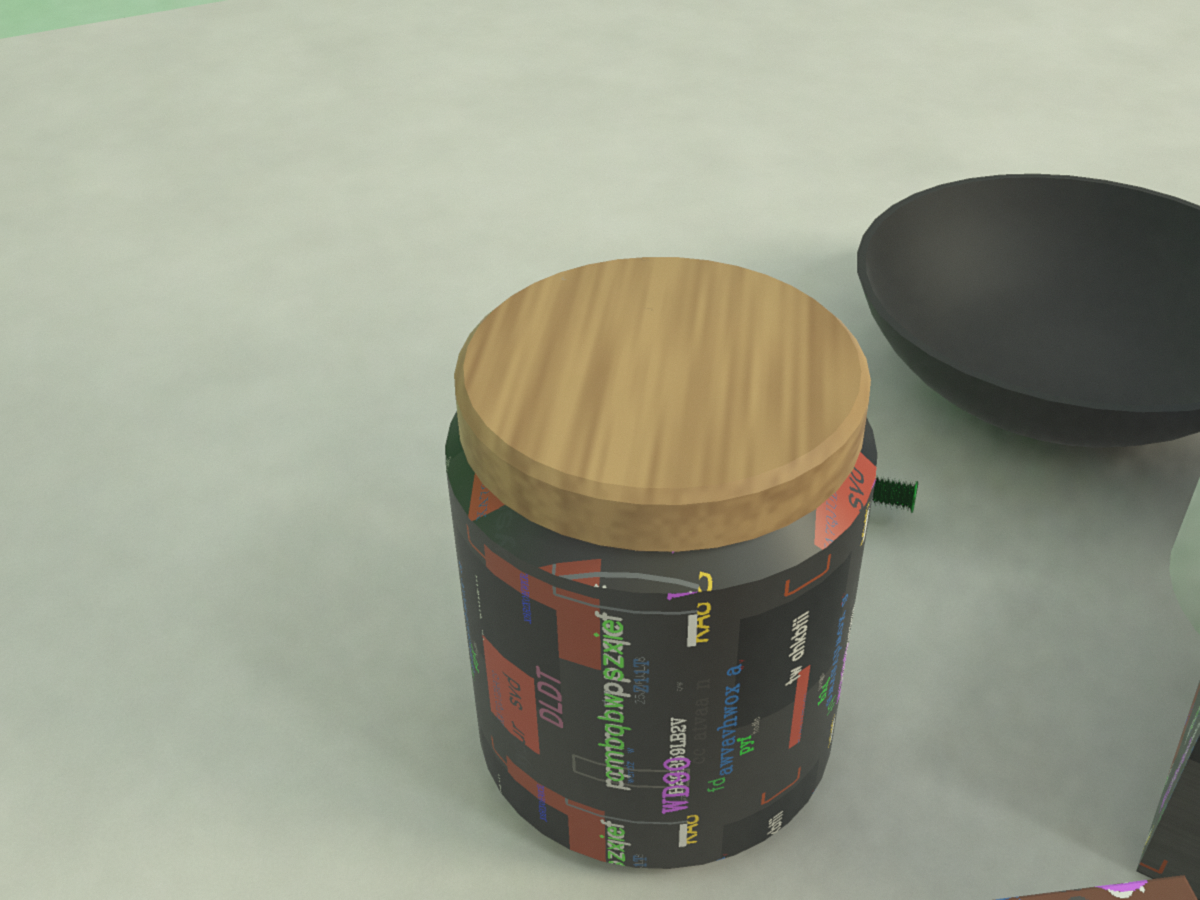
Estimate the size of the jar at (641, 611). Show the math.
Physical size: about 13.4 cm
Edge pixels: (610, 862), (685, 258)
Apparent size = sqrt((685 - 610)^2 + (862 - 258)^2) = 609 px
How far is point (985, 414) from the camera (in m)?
0.374
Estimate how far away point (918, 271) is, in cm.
44.2
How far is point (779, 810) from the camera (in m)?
0.277
